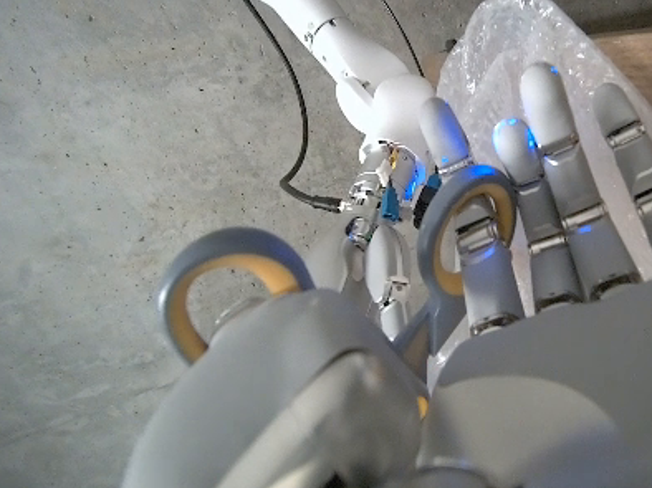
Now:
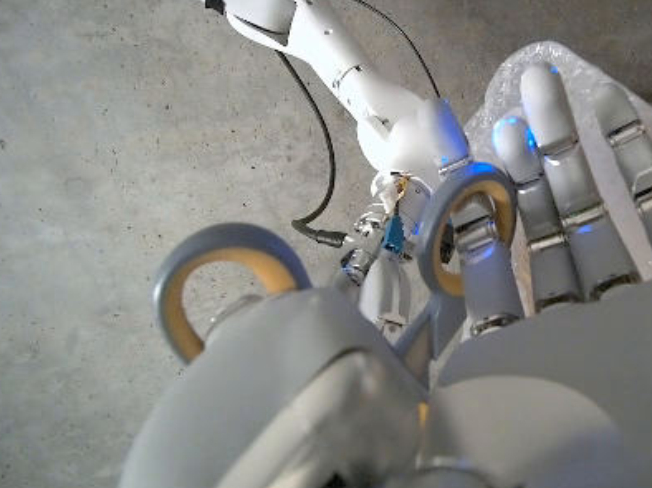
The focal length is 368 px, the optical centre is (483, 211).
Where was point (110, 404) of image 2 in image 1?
[78, 332]
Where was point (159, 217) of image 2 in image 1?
[101, 144]
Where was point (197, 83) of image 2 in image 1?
out of view
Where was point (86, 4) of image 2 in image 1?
out of view
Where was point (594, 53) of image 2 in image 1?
out of view
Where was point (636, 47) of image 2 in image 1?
out of view
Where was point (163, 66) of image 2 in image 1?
out of view
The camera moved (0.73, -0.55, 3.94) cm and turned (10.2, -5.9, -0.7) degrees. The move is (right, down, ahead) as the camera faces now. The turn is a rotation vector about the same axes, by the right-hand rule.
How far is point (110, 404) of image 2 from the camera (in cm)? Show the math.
Same point in image 1: (78, 332)
Lens distortion: small, but non-square pixels can throw off triangulation
Depth by eye: about 85.4 cm
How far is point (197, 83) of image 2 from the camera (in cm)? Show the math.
Same point in image 1: out of view, so can't triangulate
Depth by eye: about 78.9 cm
